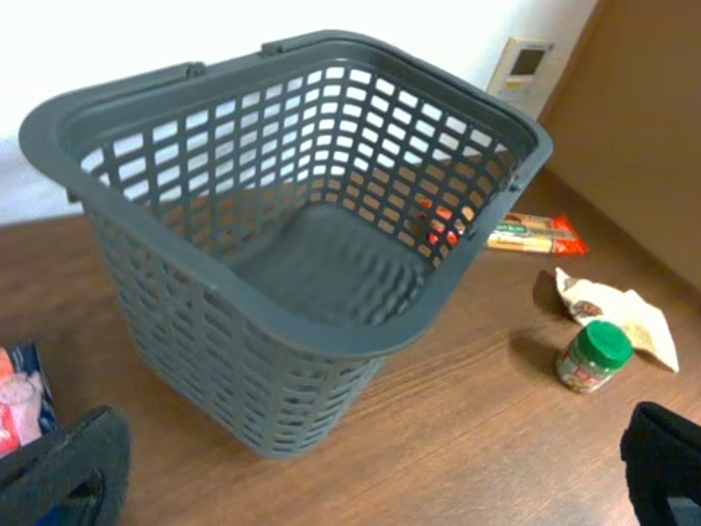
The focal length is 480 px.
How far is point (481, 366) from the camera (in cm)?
63.2
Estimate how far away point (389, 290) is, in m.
0.641
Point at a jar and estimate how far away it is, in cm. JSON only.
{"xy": [599, 351], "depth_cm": 59.3}
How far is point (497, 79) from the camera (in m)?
0.905
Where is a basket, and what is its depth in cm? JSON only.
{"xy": [297, 176], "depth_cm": 64.3}
